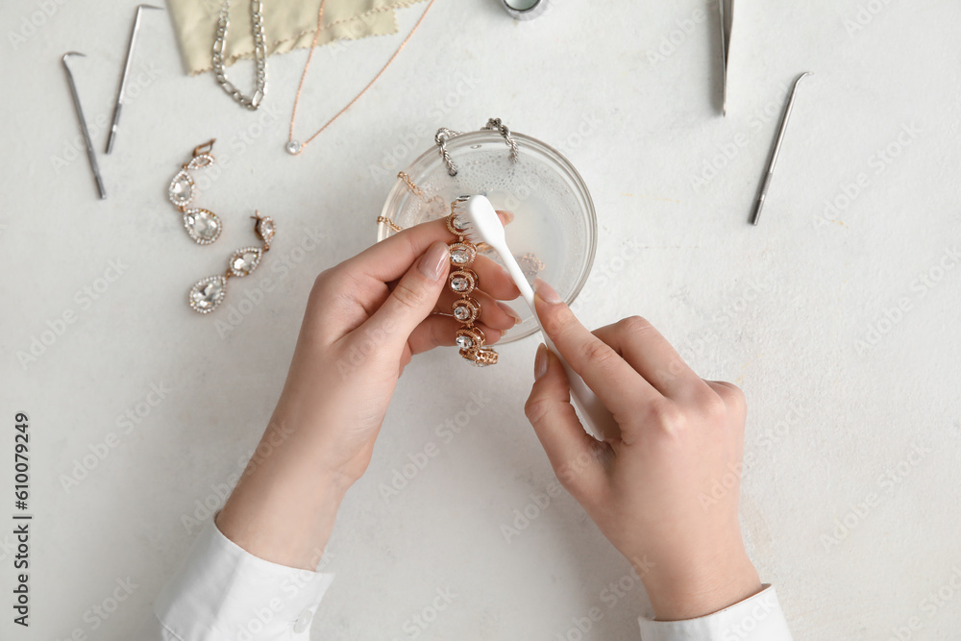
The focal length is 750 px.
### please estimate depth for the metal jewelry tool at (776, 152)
38 cm

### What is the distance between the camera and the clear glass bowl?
38 cm

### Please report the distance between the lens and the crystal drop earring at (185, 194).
40 cm

